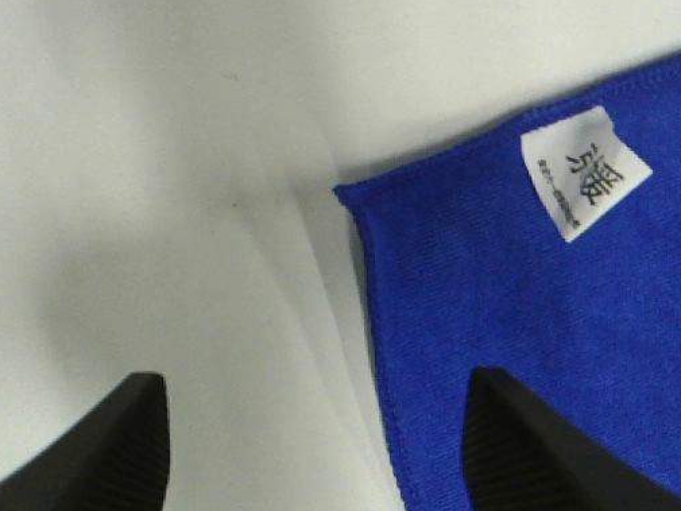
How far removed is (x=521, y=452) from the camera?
0.096 m

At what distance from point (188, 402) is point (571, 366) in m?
0.116

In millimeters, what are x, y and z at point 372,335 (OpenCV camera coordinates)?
(9, 23, 194)

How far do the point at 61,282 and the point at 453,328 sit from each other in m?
0.111

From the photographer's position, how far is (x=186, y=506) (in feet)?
0.631

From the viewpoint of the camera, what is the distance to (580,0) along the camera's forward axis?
7.59 inches

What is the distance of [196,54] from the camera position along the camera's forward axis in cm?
17.3

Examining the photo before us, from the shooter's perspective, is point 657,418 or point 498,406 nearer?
point 498,406

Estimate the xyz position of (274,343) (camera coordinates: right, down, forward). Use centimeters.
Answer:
(-1.9, 2.5, 19.0)

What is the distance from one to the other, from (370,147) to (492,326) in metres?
0.065

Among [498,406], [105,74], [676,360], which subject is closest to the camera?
[498,406]

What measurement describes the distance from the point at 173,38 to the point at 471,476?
12.7 centimetres

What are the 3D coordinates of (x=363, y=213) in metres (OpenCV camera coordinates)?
(0.006, -0.012, 0.185)

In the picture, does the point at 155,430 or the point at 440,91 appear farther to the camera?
the point at 440,91

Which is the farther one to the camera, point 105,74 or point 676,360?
point 676,360

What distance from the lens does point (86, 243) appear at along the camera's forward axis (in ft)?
0.572

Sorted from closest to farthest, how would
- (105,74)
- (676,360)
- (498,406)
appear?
(498,406), (105,74), (676,360)

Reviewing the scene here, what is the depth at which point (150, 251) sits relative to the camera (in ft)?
0.585

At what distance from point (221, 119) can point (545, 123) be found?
0.298 ft

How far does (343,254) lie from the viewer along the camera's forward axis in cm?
19.0

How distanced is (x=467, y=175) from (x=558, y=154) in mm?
27

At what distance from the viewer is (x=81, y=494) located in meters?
0.078

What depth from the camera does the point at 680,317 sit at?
0.700 feet
